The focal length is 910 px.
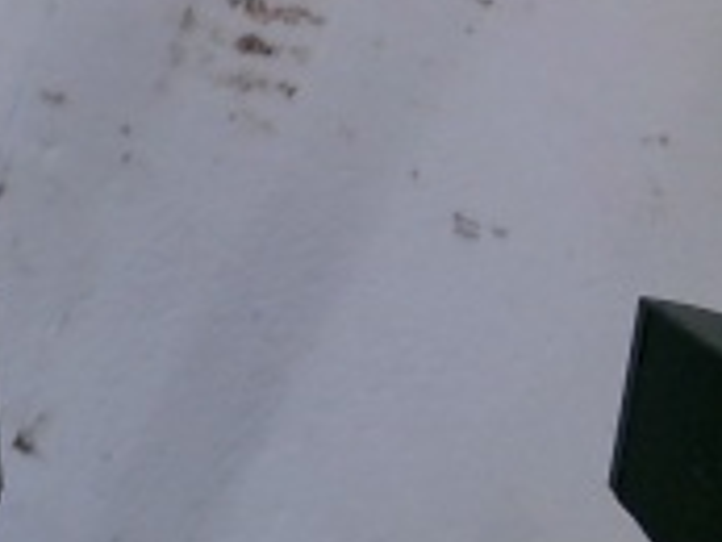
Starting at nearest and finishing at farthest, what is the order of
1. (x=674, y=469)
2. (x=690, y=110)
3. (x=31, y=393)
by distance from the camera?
1. (x=674, y=469)
2. (x=31, y=393)
3. (x=690, y=110)

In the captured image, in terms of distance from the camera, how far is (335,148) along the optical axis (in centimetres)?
26.8

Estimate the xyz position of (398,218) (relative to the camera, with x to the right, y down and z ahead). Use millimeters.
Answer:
(10, -15, 269)

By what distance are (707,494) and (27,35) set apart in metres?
0.232

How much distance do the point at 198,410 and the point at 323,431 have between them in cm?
3.7

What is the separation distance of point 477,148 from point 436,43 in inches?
1.27

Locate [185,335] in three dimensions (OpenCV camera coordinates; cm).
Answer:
(-5.2, 1.9, 26.2)

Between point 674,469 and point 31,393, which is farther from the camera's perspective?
point 31,393

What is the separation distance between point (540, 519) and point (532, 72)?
0.129 m

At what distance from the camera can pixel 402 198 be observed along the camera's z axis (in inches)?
10.60

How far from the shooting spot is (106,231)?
261 millimetres

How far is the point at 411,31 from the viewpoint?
0.891 ft

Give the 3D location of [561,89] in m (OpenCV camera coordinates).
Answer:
(0.056, -0.051, 0.275)

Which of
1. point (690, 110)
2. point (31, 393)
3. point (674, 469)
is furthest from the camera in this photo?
point (690, 110)

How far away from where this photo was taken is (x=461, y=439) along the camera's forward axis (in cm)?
26.8

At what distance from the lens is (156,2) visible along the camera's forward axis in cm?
26.6

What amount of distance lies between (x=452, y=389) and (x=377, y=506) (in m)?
0.041

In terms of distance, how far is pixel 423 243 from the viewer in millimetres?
269

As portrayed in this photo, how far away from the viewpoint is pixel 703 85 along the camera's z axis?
0.913 ft

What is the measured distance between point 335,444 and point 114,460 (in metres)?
0.066

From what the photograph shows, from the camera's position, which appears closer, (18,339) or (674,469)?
(674,469)

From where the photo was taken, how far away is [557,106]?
27.4 cm
